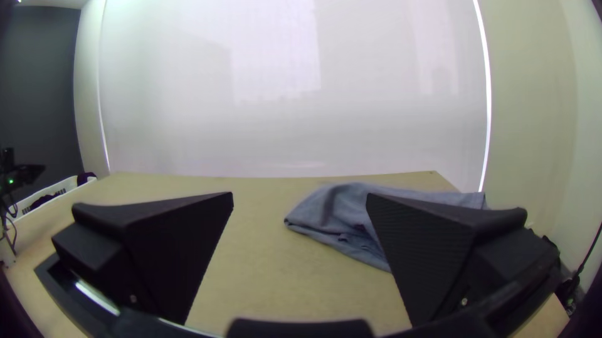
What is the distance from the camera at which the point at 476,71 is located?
1.741ft

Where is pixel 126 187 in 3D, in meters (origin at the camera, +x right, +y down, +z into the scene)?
(-0.582, 0.146, 0.530)

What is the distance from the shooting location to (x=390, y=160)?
2.123ft

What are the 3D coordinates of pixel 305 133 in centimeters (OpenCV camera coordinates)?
(1.1, -3.2, 67.7)

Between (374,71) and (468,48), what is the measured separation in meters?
0.381

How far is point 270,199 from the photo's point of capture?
1.488 ft

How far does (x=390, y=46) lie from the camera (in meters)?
0.578

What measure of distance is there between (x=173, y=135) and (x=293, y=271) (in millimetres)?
751

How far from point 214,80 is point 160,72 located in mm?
291

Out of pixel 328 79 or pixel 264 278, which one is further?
pixel 328 79

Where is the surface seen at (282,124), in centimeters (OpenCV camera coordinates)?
(-6.0, -6.2, 68.2)

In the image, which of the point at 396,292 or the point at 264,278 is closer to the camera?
the point at 396,292

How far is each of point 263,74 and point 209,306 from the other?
0.634m

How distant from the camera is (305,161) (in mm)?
694

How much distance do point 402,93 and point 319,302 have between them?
0.603 metres

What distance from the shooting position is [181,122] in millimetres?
743

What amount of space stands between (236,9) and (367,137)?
0.626m

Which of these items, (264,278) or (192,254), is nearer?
(192,254)

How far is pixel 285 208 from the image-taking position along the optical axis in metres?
0.415

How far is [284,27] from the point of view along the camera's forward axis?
2.029 feet

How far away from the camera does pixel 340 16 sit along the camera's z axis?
1.915 ft

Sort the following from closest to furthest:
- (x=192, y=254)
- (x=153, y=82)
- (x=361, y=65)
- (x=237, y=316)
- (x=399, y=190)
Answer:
(x=192, y=254), (x=237, y=316), (x=399, y=190), (x=361, y=65), (x=153, y=82)

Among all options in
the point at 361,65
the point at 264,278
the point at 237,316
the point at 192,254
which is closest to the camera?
the point at 192,254
